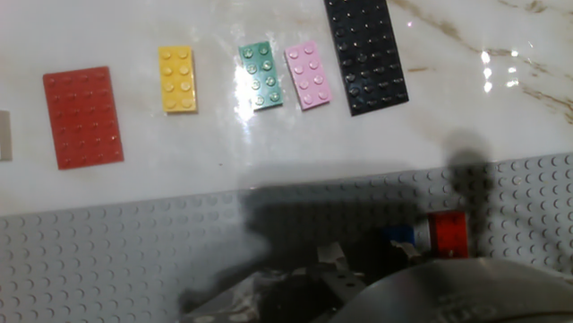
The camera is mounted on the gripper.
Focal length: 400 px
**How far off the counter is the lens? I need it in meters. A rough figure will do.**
about 0.22 metres

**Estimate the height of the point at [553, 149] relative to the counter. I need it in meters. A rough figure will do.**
about 0.00 metres

